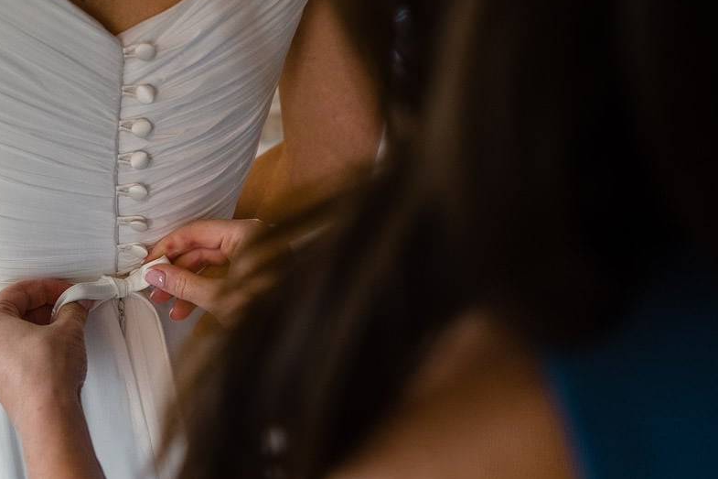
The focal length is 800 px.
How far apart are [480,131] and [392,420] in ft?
0.41

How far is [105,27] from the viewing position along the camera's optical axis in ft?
2.19

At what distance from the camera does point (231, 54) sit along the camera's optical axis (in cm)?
74

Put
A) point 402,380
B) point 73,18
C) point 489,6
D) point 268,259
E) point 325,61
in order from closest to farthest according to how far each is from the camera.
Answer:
point 489,6, point 402,380, point 268,259, point 73,18, point 325,61

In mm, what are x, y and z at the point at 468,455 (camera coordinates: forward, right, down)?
(319, 43, 85)

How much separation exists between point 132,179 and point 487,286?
540mm

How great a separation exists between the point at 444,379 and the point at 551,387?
1.6 inches

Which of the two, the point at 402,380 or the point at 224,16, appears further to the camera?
the point at 224,16

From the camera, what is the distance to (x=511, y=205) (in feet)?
0.94

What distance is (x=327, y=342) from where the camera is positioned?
34cm

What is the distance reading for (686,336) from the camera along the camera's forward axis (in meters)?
0.33

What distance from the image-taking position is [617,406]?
1.05 ft

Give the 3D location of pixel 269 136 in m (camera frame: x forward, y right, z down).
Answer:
(1.68, -0.19, -0.22)

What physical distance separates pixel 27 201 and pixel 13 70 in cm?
14

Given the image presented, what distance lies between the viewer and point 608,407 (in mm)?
318

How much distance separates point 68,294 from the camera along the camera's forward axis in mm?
758

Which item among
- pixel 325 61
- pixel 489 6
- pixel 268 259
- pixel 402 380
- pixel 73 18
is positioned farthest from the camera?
pixel 325 61

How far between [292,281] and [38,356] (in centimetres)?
40

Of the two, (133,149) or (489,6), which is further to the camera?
(133,149)

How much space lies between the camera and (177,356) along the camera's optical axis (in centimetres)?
87

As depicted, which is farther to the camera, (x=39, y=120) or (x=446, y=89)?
(x=39, y=120)

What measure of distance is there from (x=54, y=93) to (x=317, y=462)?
482mm

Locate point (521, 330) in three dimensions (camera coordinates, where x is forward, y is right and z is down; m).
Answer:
(0.32, 0.06, 0.04)
